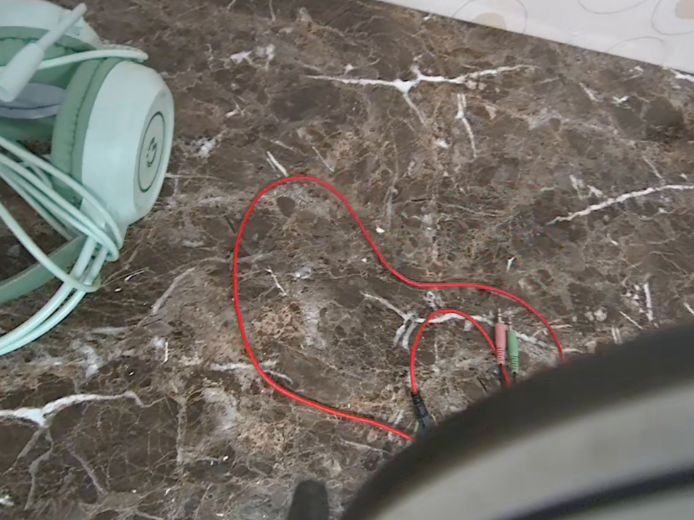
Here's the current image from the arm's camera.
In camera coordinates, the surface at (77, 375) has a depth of 0.314 meters.
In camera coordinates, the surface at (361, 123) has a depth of 0.443 meters.
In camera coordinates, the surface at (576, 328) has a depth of 0.470 meters.
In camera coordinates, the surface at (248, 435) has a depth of 0.342 meters.
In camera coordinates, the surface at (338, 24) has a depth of 0.463 meters.
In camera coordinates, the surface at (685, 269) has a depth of 0.546 meters.
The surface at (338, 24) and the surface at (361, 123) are 0.102 meters apart.
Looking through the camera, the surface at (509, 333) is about 0.440 meters away.
